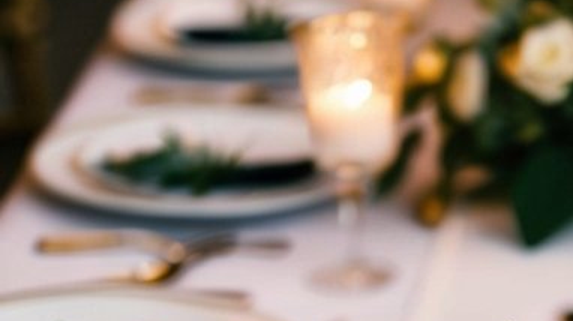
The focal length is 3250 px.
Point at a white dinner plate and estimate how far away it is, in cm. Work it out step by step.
Position in the image: (192, 123)
Endpoints: (32, 161), (327, 174)
Size in the image = √((327 − 32)² + (174 − 161)²) = 295 px
True size ≈ 23.5 cm
Distance = focal length × true size ÷ size in the image = 3250 × 23.5 ÷ 295 = 258.9 cm
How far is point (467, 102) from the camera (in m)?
2.46
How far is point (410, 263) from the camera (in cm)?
239.0
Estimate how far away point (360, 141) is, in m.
2.33
